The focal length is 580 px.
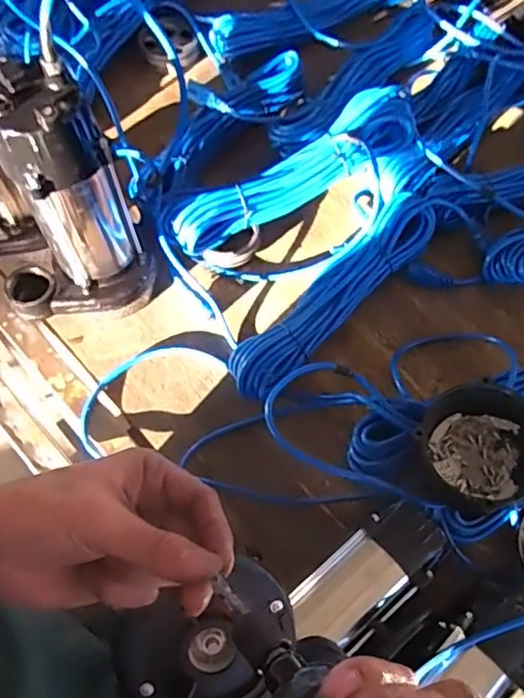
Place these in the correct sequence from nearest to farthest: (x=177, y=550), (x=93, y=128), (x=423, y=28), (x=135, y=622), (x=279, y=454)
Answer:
(x=177, y=550) < (x=135, y=622) < (x=93, y=128) < (x=279, y=454) < (x=423, y=28)

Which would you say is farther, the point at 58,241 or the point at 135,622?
the point at 58,241

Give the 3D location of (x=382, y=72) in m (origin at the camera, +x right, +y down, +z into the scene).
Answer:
(0.191, -0.411, 0.961)

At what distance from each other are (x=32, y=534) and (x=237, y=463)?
39.1 cm

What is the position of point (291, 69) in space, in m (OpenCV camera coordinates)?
(0.049, -0.395, 0.935)

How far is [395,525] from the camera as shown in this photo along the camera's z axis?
20.92 inches

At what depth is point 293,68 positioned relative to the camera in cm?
93.4

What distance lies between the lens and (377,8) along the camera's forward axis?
1.08m

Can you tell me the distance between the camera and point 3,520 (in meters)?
0.28

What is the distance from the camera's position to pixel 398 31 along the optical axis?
0.97 meters

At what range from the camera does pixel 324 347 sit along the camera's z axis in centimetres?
71.7

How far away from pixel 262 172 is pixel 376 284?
19.9cm

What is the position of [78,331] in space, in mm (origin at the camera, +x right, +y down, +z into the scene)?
(-226, -12, 765)

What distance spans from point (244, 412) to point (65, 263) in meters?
0.26

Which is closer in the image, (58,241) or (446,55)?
(58,241)

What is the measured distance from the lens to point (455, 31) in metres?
0.95

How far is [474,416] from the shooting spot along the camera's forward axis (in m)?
0.61

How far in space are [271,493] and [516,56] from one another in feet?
2.52

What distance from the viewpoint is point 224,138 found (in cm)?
87.9

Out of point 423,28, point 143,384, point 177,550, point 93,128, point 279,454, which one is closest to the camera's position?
point 177,550

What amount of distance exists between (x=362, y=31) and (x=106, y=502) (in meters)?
1.04

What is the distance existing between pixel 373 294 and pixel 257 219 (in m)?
0.18

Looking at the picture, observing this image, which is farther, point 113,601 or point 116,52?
point 116,52
